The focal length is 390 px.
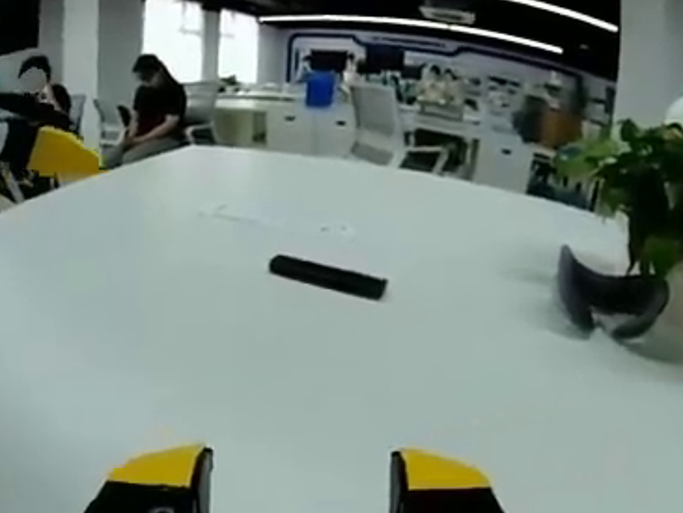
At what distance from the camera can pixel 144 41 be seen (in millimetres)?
3485

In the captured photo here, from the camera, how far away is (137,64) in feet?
6.562

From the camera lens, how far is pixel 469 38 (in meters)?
4.239

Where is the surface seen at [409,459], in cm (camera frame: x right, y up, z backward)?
(2.1, -5.7, -10.0)

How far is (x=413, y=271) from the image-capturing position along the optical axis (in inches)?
21.02

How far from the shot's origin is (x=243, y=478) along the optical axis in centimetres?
22.9

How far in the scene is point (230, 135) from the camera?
117.86 inches

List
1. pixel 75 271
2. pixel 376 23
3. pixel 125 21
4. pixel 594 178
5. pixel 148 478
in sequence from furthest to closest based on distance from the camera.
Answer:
pixel 376 23 → pixel 125 21 → pixel 594 178 → pixel 75 271 → pixel 148 478

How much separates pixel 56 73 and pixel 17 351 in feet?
14.117

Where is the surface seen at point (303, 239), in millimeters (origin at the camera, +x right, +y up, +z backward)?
(-58, 25, -599)

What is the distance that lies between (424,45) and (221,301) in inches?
196.56

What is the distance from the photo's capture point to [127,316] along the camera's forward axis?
14.60 inches

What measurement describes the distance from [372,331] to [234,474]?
213 mm

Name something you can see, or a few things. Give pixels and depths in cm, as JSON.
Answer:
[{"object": "remote", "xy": [327, 277], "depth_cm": 48.1}, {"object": "table", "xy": [163, 342], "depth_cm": 34.5}]

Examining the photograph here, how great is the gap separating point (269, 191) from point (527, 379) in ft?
2.067

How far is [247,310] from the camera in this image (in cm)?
41.2

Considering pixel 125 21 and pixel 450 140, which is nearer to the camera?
pixel 450 140

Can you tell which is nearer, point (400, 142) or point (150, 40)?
point (400, 142)
